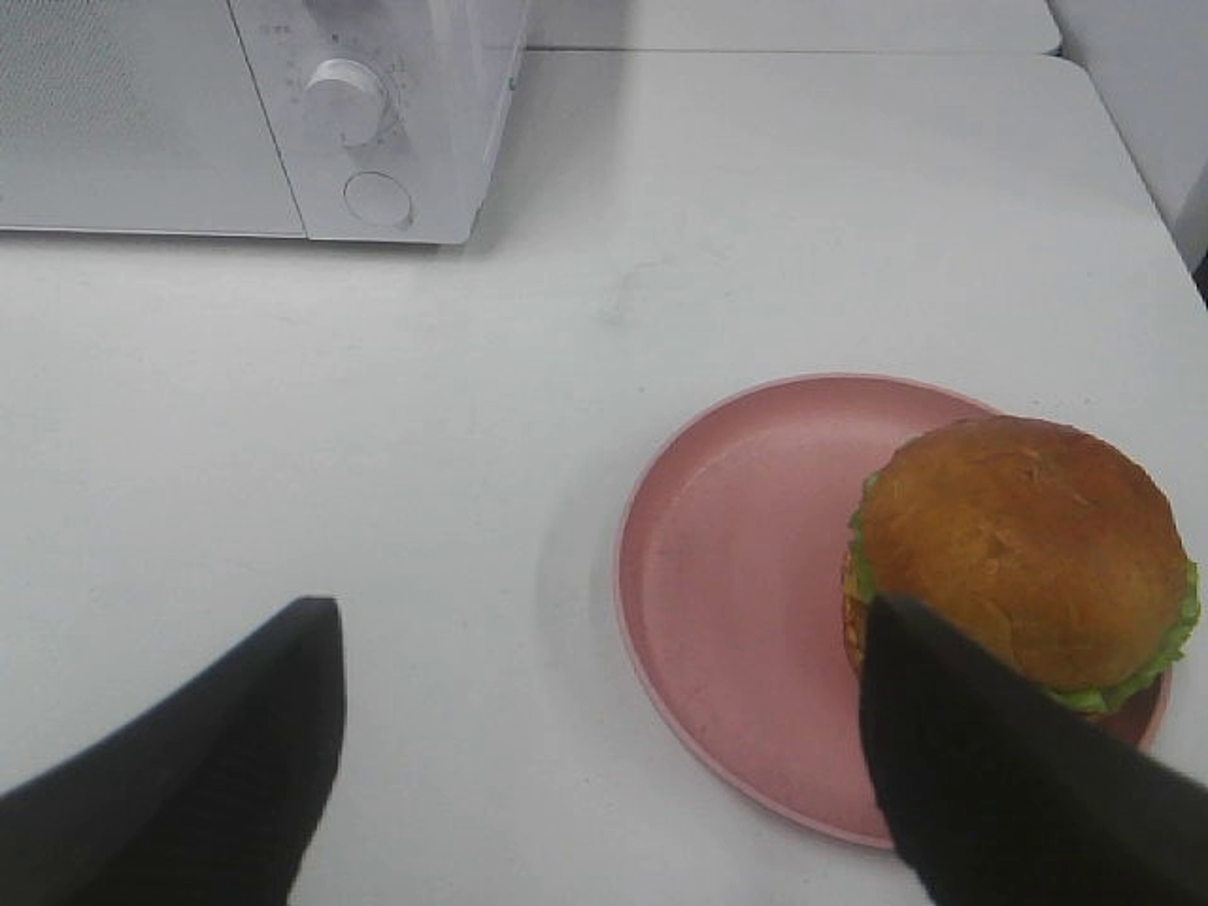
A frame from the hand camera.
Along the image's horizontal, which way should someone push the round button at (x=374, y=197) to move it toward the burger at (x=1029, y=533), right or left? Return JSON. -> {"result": "right"}
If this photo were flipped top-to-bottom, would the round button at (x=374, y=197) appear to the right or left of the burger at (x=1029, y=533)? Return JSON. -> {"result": "left"}
